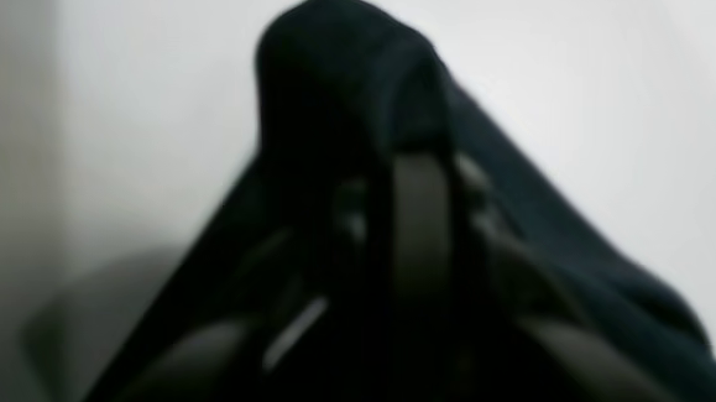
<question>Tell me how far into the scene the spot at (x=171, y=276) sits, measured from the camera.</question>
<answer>Around 6.6in.</answer>
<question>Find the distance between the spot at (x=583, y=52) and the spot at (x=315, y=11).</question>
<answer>Around 3.7in.</answer>
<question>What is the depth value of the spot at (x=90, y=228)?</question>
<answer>Around 6.5in.</answer>
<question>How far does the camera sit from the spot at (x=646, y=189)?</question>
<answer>Around 8.7in.</answer>
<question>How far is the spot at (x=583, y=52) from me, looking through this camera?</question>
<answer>Around 9.1in.</answer>
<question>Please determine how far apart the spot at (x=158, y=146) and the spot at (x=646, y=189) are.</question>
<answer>Around 6.1in.</answer>
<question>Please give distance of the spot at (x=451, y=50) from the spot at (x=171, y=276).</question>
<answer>Around 4.4in.</answer>
